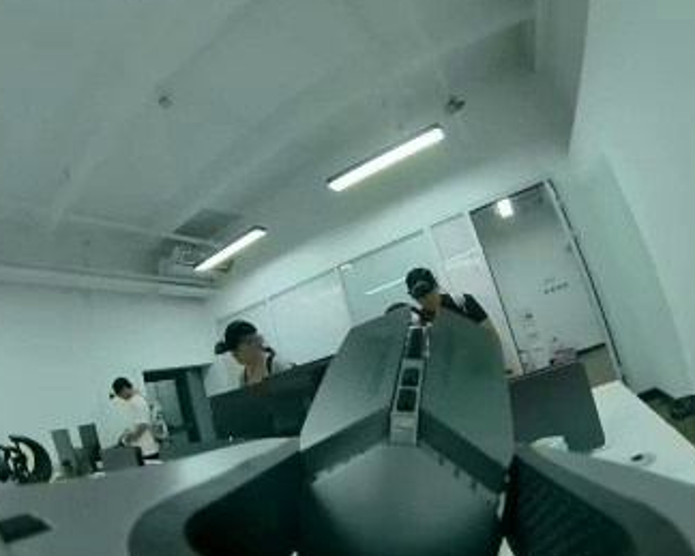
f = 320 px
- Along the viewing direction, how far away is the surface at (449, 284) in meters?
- approx. 3.1 m
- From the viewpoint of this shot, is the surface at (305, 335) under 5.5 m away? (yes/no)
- yes
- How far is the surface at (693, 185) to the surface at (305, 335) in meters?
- approx. 3.8 m
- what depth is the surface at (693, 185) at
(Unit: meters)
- approx. 0.9 m
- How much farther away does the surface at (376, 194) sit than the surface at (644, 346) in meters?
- approx. 1.6 m
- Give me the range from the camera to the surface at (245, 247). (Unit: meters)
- approx. 4.6 m
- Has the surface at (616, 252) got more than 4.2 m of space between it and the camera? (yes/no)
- no
